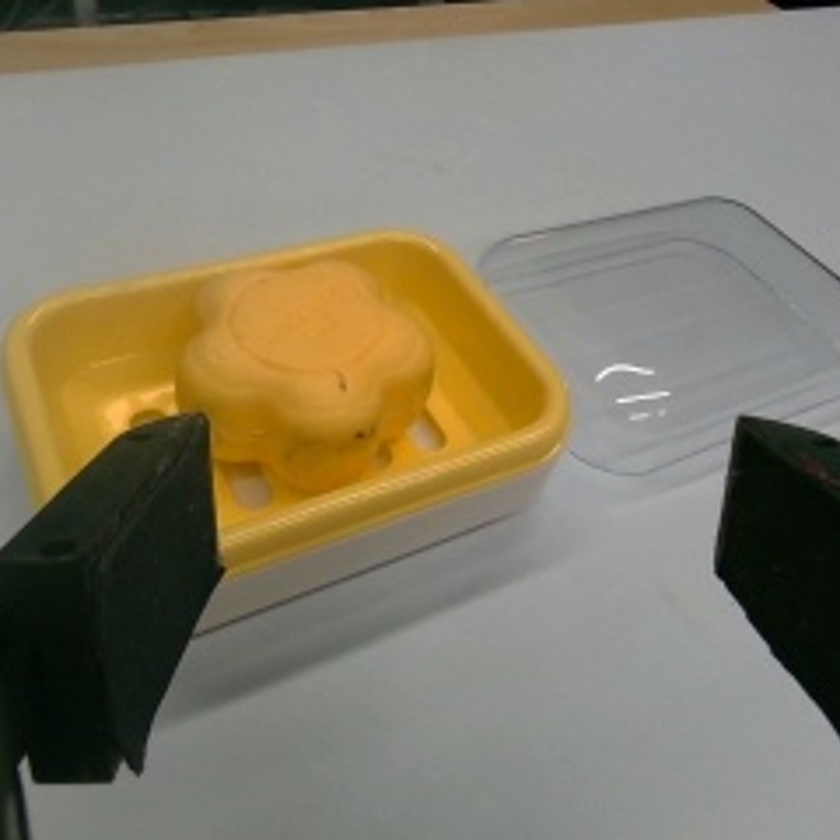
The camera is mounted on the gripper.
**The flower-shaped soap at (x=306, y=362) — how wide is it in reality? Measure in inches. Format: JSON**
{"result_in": 2.3}

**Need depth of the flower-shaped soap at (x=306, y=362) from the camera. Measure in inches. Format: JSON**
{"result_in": 7.0}

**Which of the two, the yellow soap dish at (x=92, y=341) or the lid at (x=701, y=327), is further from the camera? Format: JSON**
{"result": "lid"}

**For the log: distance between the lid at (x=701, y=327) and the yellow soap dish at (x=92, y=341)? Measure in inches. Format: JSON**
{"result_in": 8.3}

